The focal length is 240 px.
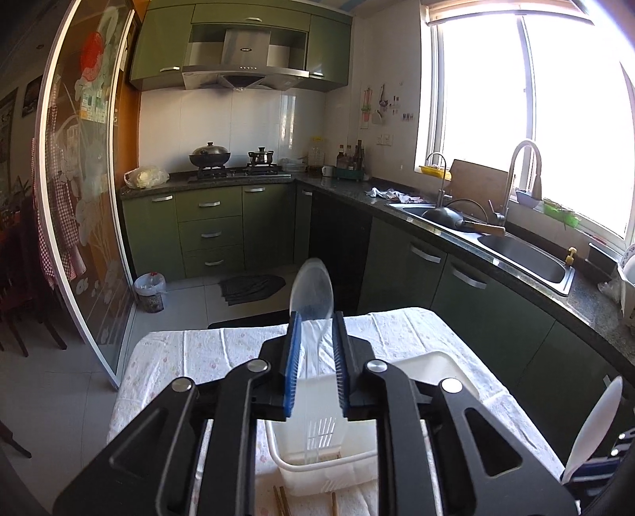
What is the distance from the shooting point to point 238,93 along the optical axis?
1689mm

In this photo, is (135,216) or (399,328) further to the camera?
(135,216)

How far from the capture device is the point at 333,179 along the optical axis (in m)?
1.735

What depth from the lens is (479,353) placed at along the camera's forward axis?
0.583 metres

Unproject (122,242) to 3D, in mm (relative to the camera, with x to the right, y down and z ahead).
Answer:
(-1285, -116, 1247)

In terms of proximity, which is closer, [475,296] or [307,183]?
[475,296]

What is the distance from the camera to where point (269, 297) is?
172.4cm

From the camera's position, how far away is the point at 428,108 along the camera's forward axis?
4.084 ft

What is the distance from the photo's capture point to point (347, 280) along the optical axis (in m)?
1.284

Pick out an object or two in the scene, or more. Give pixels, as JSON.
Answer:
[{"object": "clear plastic spoon", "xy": [312, 294]}, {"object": "sink counter", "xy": [496, 238]}, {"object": "white utensil holder", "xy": [449, 367]}]

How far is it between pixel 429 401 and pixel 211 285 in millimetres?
1919

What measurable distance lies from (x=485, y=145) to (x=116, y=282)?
7.559ft

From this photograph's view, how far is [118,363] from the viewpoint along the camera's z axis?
892 millimetres

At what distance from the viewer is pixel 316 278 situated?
0.133 m

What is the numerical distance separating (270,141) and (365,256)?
1538mm

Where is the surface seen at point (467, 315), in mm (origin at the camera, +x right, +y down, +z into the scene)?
(461, 167, 624)

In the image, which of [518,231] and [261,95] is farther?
[261,95]

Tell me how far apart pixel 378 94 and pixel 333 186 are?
89.2cm
